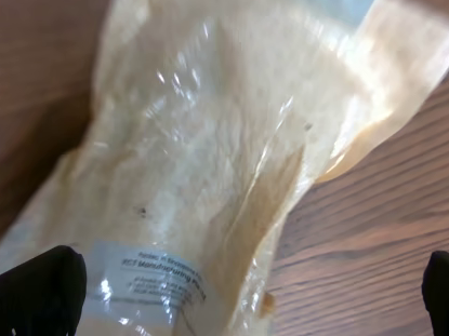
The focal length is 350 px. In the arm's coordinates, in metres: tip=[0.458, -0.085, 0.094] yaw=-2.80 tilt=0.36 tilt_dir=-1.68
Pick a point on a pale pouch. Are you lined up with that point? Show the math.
Pale pouch: at (273, 61)
Where the gripper would land: (227, 204)
Offset right in the image ≈ 0.020 m
Offset up in the image ≈ 0.061 m
Image right, in the arm's axes = (cos(yaw), sin(yaw)) = (cos(-2.80), sin(-2.80)) = (-0.942, -0.335)
Image up, in the arm's axes = (-sin(yaw), cos(yaw)) = (0.335, -0.942)
Move = offset right · image right + offset up · image up = 0.020 · (-0.942, -0.335) + 0.061 · (0.335, -0.942) = (0.002, -0.064) m
Goal = tip + move = (0.458, -0.085) + (0.002, -0.064) = (0.460, -0.149) m
Length of the move = √(0.002² + (-0.064)²) = 0.064 m
Lined up (within 0.02 m)? 0.064 ≥ 0.02, so no
